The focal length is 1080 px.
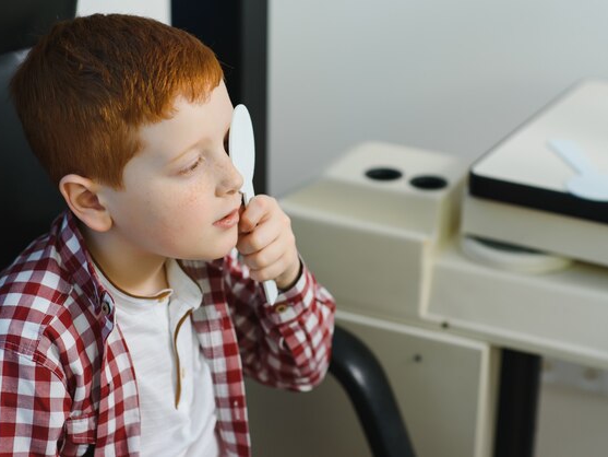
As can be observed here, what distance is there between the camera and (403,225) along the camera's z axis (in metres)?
1.20

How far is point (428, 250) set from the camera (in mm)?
1166

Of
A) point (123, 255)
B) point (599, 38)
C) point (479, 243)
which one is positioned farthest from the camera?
point (599, 38)

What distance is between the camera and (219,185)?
30.9 inches

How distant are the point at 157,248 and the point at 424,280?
44 centimetres

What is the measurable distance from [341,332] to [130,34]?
0.45 metres

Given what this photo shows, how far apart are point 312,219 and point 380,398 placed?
9.1 inches

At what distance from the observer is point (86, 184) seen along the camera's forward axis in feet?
2.56

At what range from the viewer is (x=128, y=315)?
87 centimetres

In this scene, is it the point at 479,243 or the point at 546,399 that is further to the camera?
the point at 546,399

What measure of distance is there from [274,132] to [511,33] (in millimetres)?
430

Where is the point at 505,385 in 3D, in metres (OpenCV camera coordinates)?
(0.23, 0.18, 1.24)

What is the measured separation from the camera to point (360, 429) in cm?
128

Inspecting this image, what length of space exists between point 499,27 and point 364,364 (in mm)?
670

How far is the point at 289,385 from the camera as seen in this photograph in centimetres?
106

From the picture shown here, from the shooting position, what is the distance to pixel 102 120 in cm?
75

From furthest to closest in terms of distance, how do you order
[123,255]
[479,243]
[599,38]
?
[599,38]
[479,243]
[123,255]

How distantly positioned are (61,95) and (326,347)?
1.31 ft

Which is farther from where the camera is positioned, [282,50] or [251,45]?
[282,50]

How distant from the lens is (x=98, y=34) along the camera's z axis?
0.77m

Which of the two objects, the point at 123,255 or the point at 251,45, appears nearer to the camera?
the point at 123,255

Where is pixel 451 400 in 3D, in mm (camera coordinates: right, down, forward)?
(167, 195, 1221)

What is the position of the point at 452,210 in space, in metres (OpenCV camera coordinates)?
(0.17, -0.02, 1.23)
